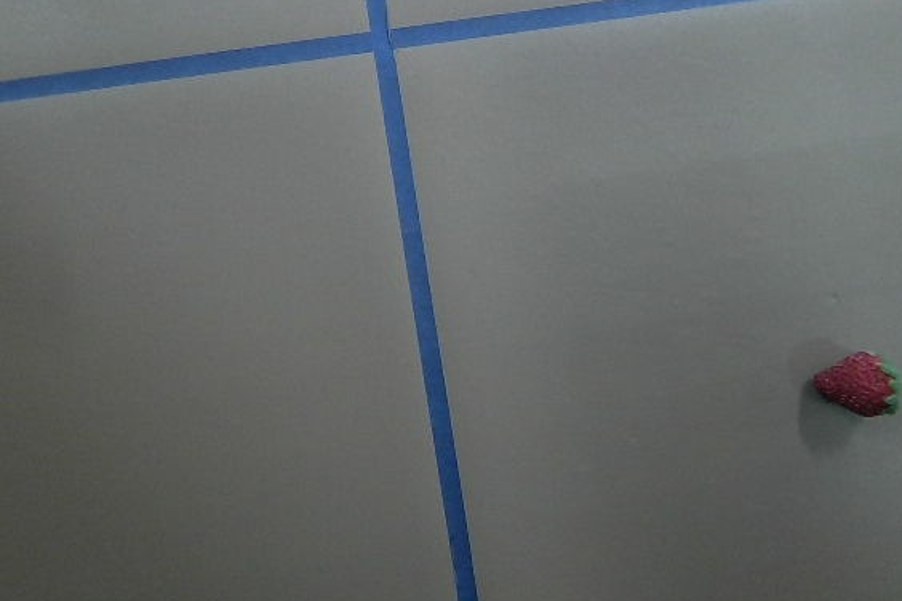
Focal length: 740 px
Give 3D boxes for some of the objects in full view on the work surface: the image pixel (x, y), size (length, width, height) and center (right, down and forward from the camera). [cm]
red strawberry: [864, 384]; [2.7, 2.5, 3.2]; [19.4, 3.9, 36.5] cm

